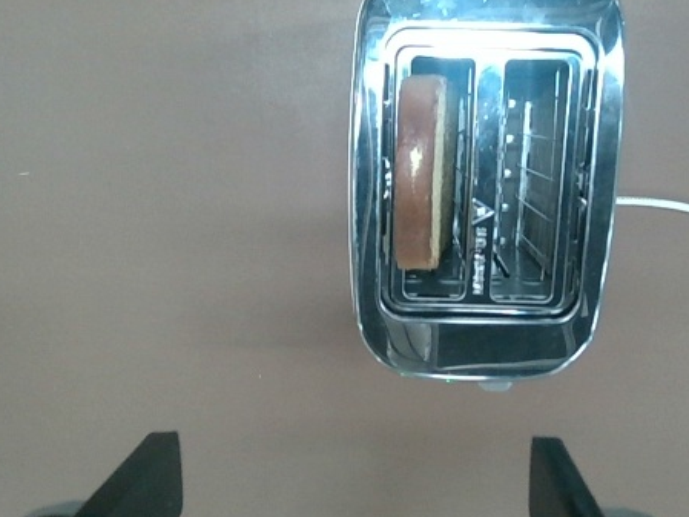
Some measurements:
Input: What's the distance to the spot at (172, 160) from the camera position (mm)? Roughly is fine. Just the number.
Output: 534
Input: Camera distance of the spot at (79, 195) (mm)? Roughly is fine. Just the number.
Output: 550
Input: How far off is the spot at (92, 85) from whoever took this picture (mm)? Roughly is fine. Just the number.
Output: 525
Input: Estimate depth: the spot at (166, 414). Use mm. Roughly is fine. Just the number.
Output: 595
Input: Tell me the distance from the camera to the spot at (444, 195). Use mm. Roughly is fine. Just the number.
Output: 326
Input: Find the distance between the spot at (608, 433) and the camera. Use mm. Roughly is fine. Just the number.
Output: 554
